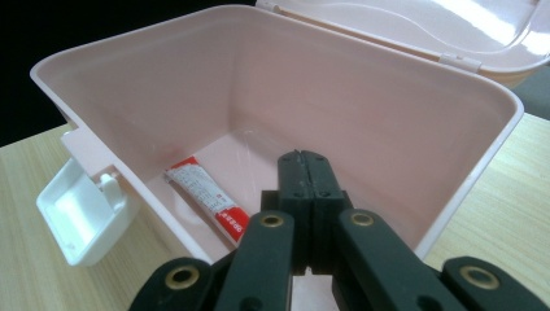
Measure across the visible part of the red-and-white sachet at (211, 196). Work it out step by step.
Actual size ≈ 2.2 cm
Opposite edges: (202, 207), (221, 187)
Size in the image = √((221 - 202)² + (207 - 187)²) = 28 px
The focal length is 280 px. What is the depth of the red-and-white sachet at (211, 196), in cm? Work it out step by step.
Distance = focal length × actual size / size in the image = 280 × 2.2 / 28 = 22.0 cm
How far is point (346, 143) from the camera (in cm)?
23.7
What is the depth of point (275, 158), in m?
0.28
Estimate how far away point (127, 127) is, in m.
0.23
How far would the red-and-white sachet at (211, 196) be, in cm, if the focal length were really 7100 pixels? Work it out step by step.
Distance = focal length × actual size / size in the image = 7100 × 2.2 / 28 = 557.9 cm
